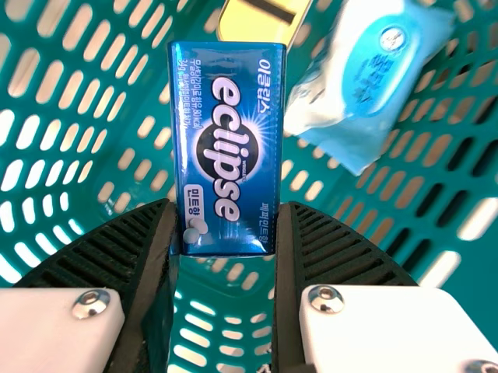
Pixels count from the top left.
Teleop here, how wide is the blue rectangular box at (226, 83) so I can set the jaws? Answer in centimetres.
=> Roughly 3.8 cm
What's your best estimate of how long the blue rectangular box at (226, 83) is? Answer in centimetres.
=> Roughly 7.8 cm
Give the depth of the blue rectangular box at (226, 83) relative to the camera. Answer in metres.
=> Roughly 0.104 m
